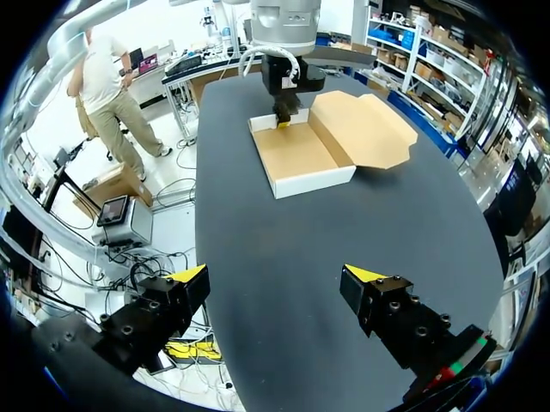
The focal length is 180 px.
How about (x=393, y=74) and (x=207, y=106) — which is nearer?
(x=207, y=106)

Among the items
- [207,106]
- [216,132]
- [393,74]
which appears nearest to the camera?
[216,132]

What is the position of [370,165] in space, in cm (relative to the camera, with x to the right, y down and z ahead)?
(15.3, -6.7, 26.3)

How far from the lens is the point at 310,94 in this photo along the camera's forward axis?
0.510m

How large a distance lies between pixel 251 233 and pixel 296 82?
253 millimetres

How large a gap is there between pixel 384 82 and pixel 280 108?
2.917 meters

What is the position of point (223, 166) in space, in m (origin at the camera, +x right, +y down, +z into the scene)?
(-0.103, -0.077, 0.330)

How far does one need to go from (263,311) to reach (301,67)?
0.362 m

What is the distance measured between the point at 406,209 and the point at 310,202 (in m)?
0.185

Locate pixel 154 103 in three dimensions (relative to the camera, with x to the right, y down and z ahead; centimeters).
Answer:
(-235.6, -197.6, 245.5)

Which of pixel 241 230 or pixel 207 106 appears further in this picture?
pixel 207 106

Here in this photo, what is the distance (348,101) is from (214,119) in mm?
353

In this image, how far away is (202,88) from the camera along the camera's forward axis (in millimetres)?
1238

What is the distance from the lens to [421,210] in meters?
0.269

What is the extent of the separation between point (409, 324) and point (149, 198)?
150.5 centimetres

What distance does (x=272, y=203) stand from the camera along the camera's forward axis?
0.926 ft

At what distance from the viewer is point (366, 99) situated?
1.189ft

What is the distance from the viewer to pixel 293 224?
26.2cm

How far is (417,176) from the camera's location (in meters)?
0.317

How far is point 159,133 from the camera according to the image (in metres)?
1.765

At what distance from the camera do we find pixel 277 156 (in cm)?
33.7

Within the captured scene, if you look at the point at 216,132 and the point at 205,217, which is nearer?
the point at 205,217

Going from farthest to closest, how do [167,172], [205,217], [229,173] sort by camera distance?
1. [167,172]
2. [229,173]
3. [205,217]
